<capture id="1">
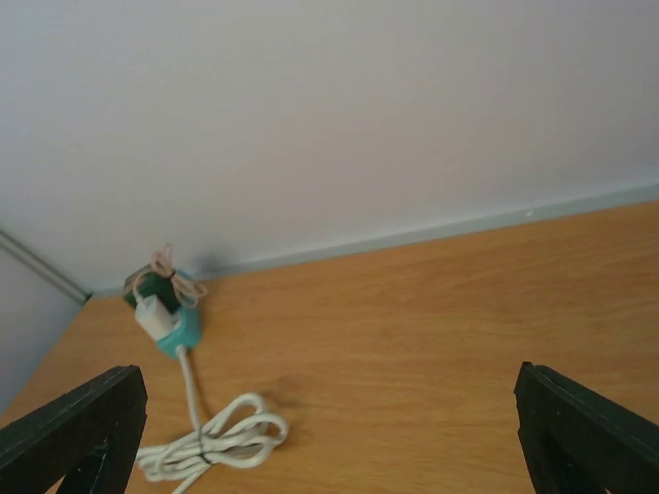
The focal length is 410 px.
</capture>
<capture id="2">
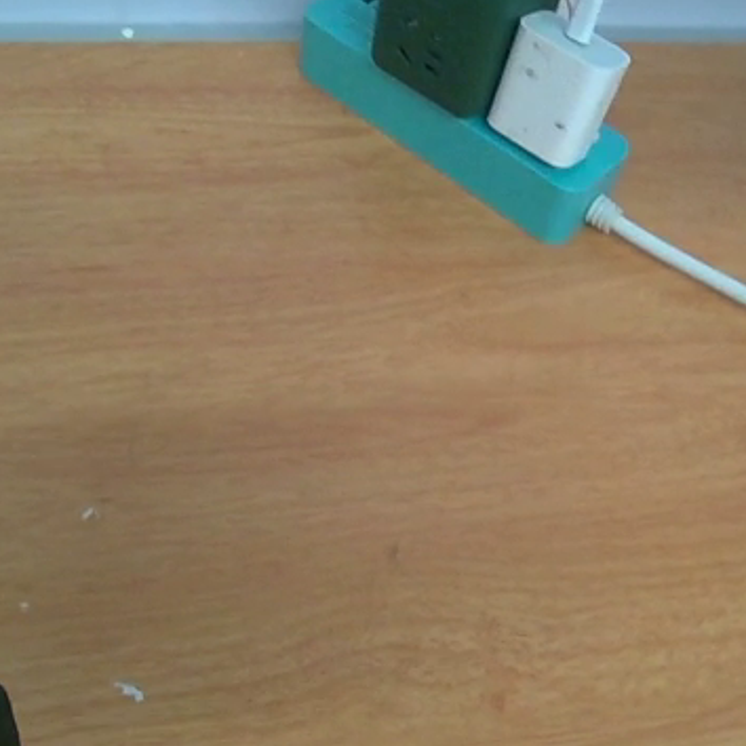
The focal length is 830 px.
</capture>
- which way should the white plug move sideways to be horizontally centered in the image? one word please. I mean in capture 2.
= left
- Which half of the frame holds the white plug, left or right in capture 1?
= left
